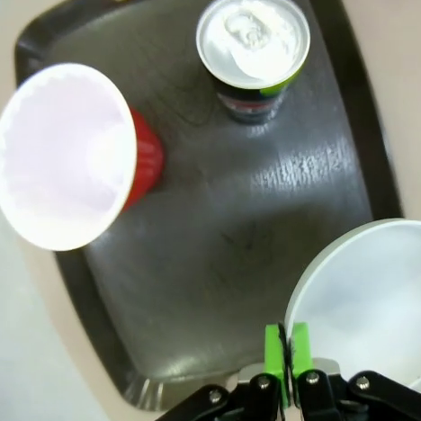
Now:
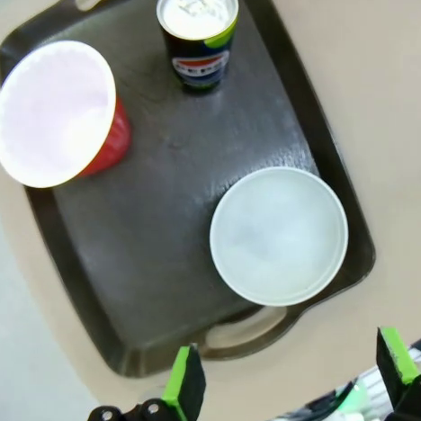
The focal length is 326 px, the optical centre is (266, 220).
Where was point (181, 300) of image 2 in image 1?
[203, 344]
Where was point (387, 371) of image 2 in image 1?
on the gripper
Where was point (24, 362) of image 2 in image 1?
[35, 371]
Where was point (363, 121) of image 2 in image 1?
out of view
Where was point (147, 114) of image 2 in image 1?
[185, 140]
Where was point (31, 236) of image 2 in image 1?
[47, 256]
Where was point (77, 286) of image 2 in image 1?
[94, 318]
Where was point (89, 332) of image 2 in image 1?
[103, 364]
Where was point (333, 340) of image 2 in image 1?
hidden
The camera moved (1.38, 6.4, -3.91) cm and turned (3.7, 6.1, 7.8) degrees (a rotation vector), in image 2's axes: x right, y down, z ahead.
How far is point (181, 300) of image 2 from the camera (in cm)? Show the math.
Match in image 1: (203, 344)
Lens distortion: too large to triangulate
Estimated depth ≈ 31.2 cm
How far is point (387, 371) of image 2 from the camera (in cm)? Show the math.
Match in image 1: it moves with the camera, so can't triangulate
Estimated depth ≈ 11.9 cm
